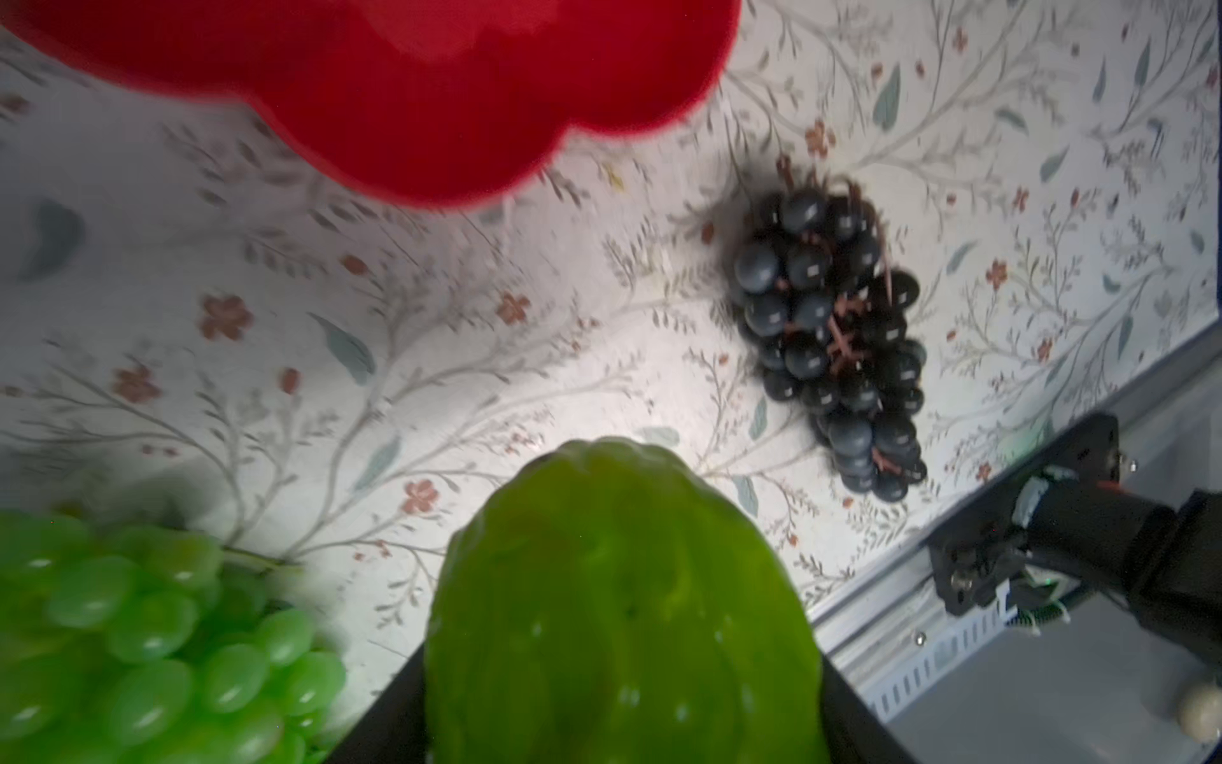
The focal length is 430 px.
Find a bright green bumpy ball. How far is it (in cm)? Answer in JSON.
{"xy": [621, 640], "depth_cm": 5.7}
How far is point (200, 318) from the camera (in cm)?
15.6
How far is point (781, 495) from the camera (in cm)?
25.5
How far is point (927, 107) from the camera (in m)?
0.244
